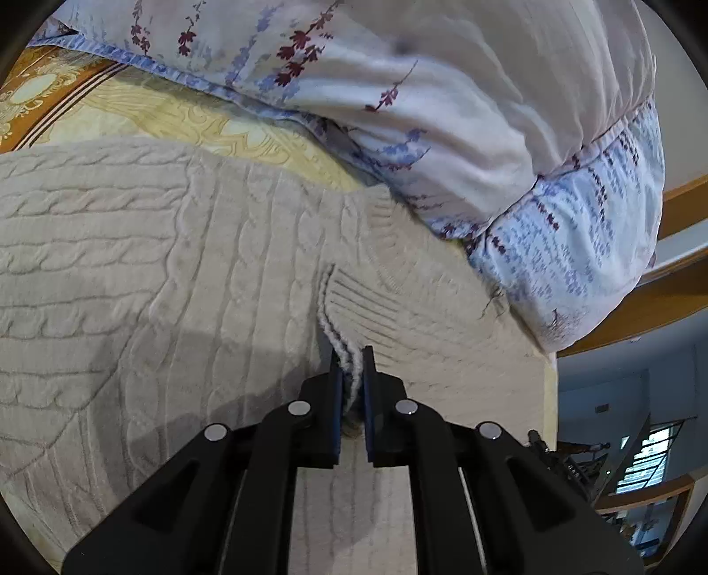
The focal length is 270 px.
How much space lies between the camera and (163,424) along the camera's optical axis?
6.8 centimetres

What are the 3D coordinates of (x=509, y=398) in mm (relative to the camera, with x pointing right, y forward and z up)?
(182, 258, -126)

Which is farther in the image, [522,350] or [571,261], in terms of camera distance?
[522,350]

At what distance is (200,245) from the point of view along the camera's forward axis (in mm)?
94

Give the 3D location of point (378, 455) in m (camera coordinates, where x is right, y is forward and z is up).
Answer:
(0.007, 0.064, -0.045)

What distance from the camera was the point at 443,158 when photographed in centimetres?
16.0

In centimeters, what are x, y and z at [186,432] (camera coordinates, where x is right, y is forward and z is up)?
(-5.8, 7.3, -5.0)

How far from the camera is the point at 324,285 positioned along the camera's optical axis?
133 mm

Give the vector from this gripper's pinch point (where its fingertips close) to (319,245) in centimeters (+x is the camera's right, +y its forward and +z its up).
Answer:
(-1.6, 0.6, 5.7)

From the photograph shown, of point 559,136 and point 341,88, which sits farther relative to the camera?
point 559,136

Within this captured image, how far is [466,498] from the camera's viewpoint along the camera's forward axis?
1.60 inches

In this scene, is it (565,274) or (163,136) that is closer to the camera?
(163,136)

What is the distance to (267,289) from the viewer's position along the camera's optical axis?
11.1cm

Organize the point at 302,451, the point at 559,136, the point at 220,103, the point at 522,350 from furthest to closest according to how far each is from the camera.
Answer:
the point at 522,350 > the point at 559,136 > the point at 220,103 > the point at 302,451

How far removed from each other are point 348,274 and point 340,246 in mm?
16

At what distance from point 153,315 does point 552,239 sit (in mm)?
323

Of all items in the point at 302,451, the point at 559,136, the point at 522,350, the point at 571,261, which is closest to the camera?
the point at 302,451

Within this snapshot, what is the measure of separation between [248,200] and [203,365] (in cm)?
7.4

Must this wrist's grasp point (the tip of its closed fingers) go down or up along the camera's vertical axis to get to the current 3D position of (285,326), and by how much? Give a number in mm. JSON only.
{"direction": "up", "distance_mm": 19}

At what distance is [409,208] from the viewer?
213 mm

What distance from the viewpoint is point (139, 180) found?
81 mm

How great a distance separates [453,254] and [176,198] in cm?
23.1

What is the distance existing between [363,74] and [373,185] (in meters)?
0.082

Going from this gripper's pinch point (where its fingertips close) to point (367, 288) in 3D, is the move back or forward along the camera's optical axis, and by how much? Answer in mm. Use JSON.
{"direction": "forward", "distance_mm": 22}

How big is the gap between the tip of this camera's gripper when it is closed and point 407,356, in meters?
0.047

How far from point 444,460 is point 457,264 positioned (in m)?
0.217

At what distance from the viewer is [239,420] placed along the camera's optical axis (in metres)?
0.088
